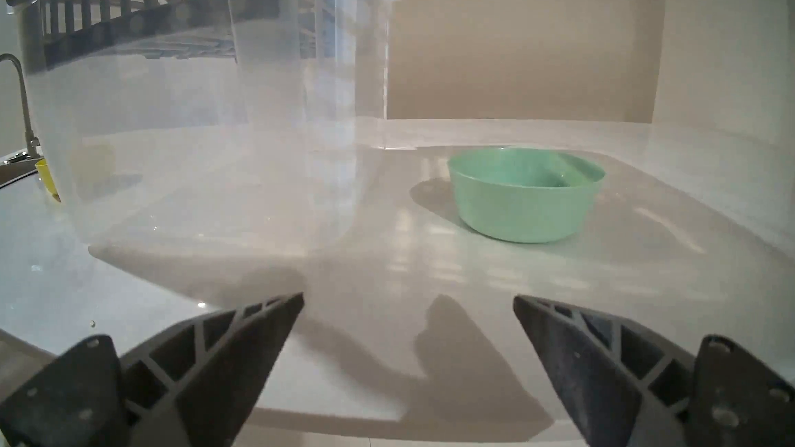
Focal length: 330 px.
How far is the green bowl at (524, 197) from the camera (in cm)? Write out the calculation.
Physical size ≈ 9.7 cm
Opposite edges: (452, 190), (593, 200)
Apparent size = √((593 - 452)² + (200 - 190)²) = 141 px
Distance from the camera = focal length · physical size / apparent size = 330 · 9.7 / 141 = 22.7 cm
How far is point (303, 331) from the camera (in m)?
0.155
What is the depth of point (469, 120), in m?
0.879
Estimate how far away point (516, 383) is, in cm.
12.7
